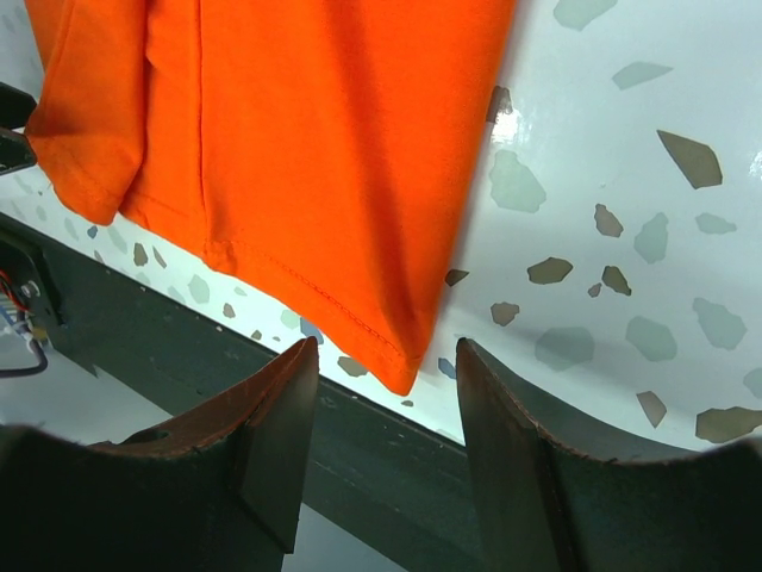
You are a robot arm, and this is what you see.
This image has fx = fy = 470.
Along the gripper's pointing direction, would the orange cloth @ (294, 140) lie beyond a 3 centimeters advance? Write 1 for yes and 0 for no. 1
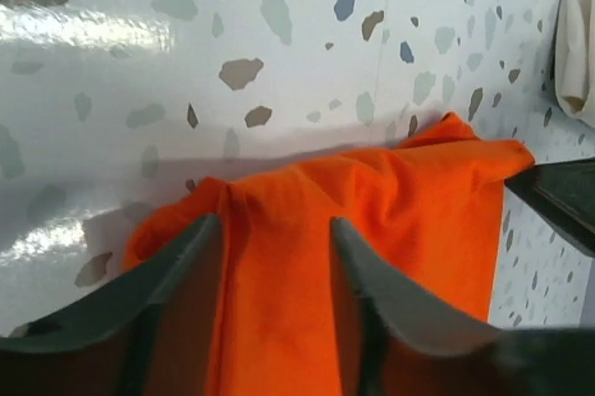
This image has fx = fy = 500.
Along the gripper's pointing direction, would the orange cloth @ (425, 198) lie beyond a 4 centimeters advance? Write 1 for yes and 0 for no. 1
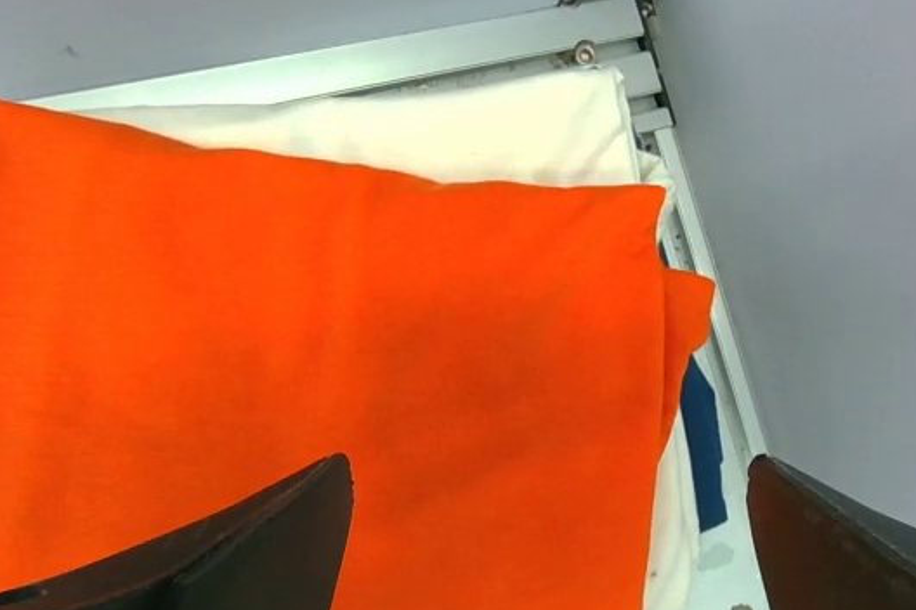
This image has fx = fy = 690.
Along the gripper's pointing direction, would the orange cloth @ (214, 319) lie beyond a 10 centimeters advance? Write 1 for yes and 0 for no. 0
